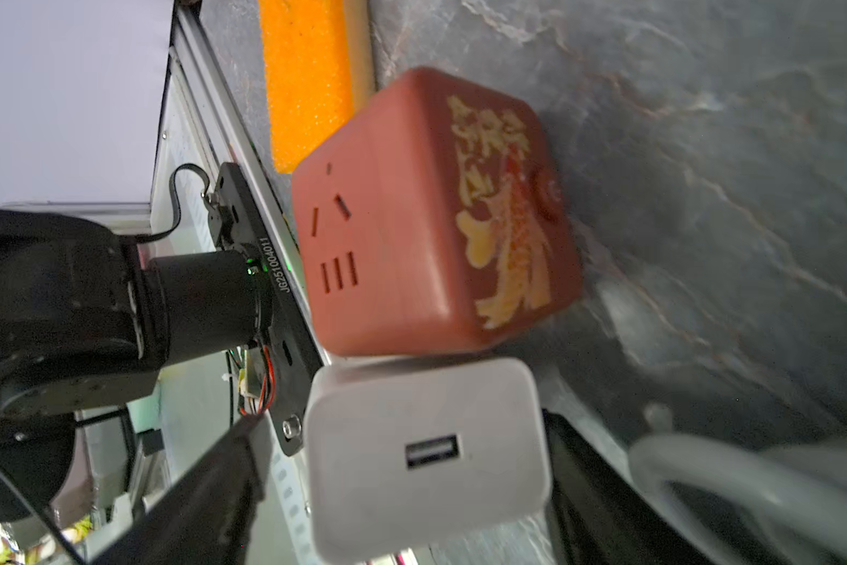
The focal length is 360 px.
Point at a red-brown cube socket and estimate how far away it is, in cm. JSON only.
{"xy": [426, 219], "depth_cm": 7.0}
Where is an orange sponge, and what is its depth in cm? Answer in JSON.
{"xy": [309, 39], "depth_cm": 16.1}
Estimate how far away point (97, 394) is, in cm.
17.0
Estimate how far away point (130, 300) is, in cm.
17.7
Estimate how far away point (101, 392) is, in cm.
17.1
